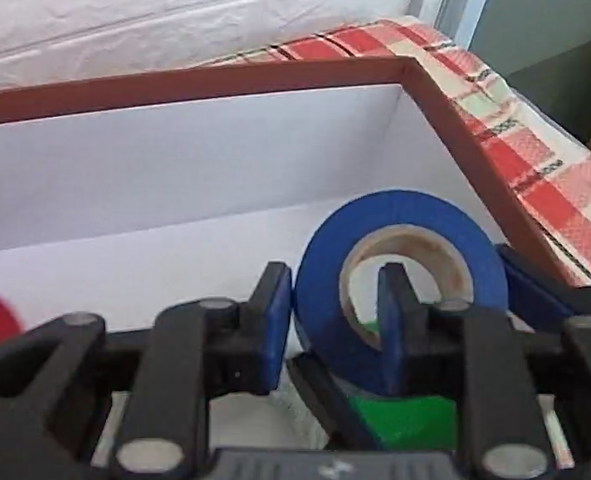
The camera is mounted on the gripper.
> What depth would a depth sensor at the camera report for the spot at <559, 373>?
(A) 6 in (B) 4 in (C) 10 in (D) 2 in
(B) 4 in
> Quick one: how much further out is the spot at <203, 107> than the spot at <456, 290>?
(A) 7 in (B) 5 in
(B) 5 in
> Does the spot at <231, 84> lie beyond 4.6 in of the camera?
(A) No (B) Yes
(B) Yes
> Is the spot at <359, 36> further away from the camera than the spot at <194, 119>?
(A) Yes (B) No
(A) Yes
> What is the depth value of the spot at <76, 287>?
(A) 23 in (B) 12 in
(B) 12 in
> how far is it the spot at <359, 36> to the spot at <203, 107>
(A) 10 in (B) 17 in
(A) 10 in
